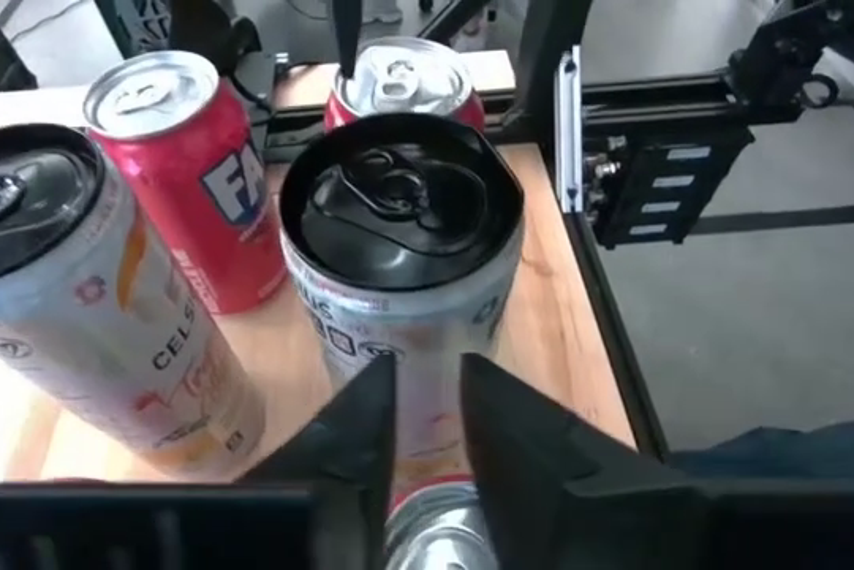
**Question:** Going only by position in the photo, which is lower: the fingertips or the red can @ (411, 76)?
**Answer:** the fingertips

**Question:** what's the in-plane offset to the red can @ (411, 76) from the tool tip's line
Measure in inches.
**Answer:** left 0.0, up 2.6

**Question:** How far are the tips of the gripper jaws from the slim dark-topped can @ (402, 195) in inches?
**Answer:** 1.6

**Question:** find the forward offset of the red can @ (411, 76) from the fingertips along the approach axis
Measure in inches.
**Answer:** 4.5

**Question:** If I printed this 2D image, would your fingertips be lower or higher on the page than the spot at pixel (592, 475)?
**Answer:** higher

